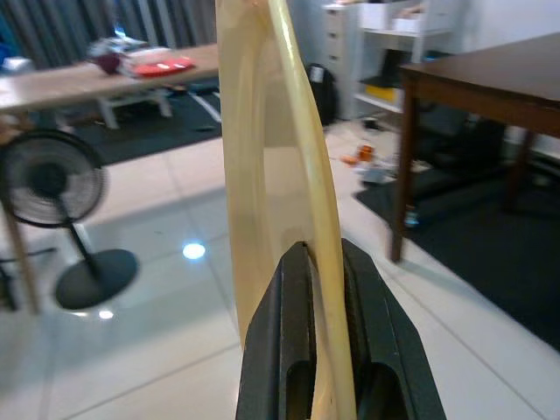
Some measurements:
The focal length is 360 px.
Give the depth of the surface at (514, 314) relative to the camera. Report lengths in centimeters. Its depth is about 99.8 cm.
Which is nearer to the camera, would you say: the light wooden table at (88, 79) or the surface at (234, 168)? The surface at (234, 168) is in front.
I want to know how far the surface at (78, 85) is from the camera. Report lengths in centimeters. 106.5 cm, roughly.
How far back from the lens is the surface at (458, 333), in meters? Estimated at 0.972 m.
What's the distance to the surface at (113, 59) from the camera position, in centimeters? It's 114.6 cm away.
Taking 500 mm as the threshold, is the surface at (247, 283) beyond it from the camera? no
